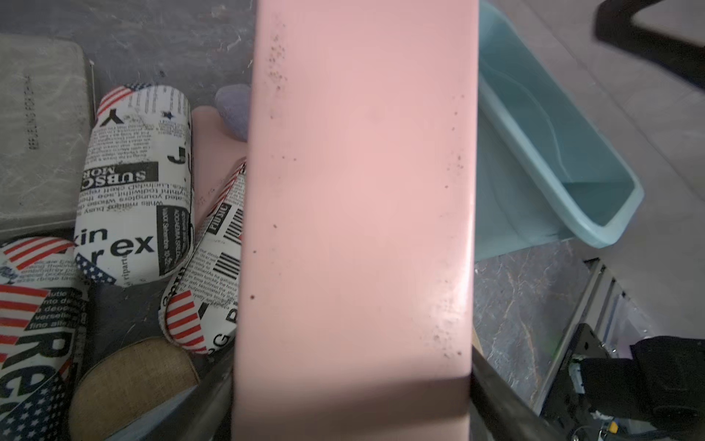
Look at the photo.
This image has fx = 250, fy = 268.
Operator: Could you estimate how far the teal storage box @ (618,213) is from the camera? Give it in inches. No need to be exact.
Robot: About 9 inches.
Operator: Could you estimate how far the surface at (625,124) is from the camera? Give it in inches. No need to be exact.
Robot: About 18 inches.
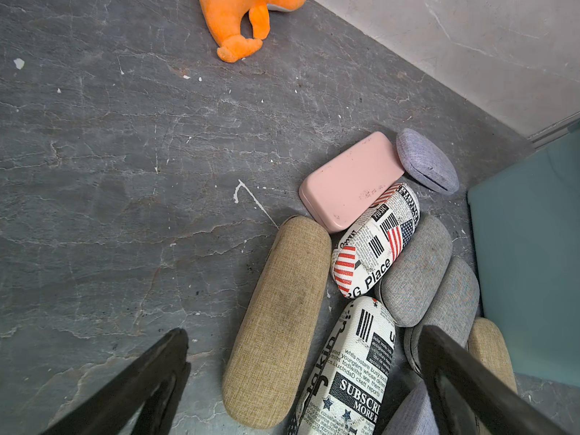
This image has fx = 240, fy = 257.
Operator: Could you estimate how far the tan fabric case @ (277,319) is from the camera? Give it in inches. No need to be exact.
Robot: About 8 inches.
Operator: Could you estimate how far the surface at (507,318) is from the camera? Give it in inches. No need to be exact.
Robot: About 12 inches.
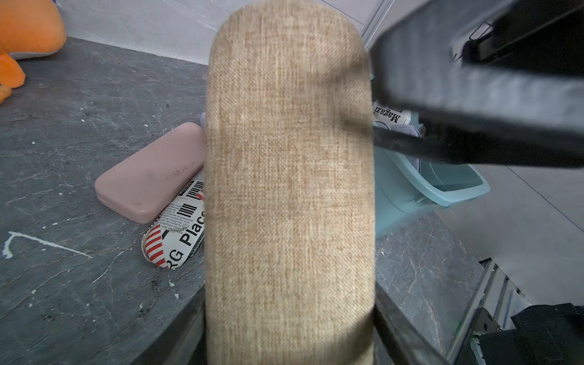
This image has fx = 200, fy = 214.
Operator: Could you estimate how far the surface at (59,109) is from the camera? Give it in inches. No need to be exact.
Robot: About 11 inches.
Operator: Could you estimate how far the surface at (146,76) is from the camera? Give it in inches. No need to be exact.
Robot: About 16 inches.
